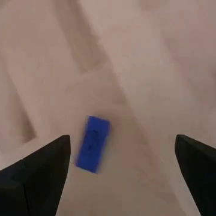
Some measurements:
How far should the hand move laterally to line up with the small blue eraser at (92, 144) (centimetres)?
left: 2.0 centimetres
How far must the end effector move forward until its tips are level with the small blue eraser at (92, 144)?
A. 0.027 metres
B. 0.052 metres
B
